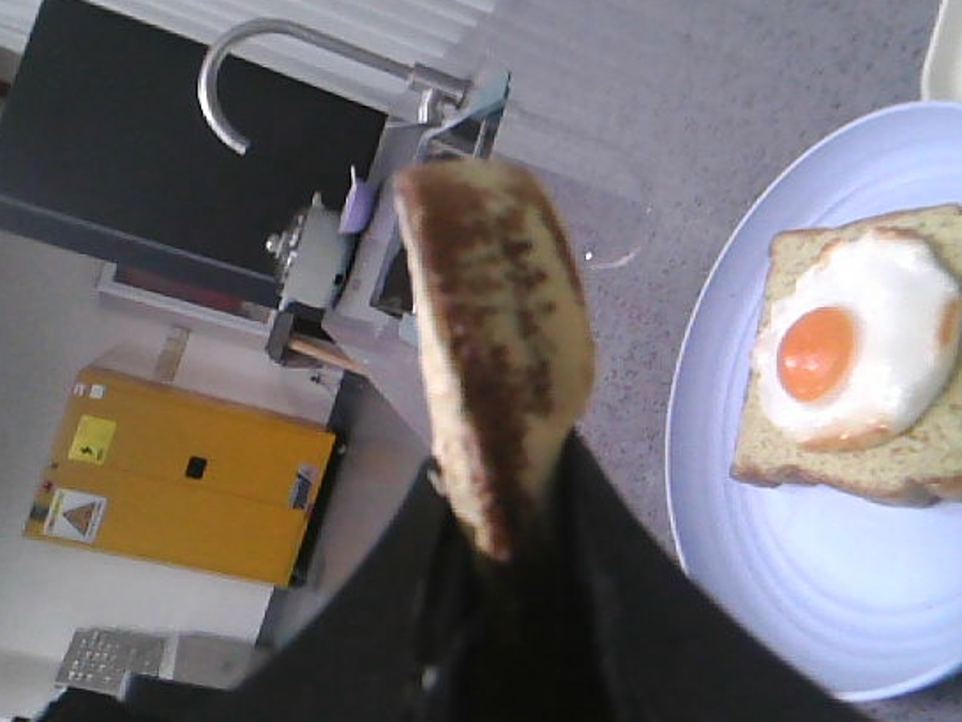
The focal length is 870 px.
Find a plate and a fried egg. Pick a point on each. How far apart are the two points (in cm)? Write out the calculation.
Plate: pixel (878, 599), depth: about 30.8 cm
Fried egg: pixel (855, 353), depth: about 30.6 cm
Gap in the image plane: about 8.7 cm
Depth gap = 30.8 - 30.6 = 0.2 cm
Straight-line distance = sqrt(gap in the image plane^2 + depth gap^2) = sqrt(8.7^2 + 0.2^2) = 8.7 cm
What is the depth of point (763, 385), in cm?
35.7
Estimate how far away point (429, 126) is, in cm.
128.9
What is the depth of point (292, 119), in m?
2.050
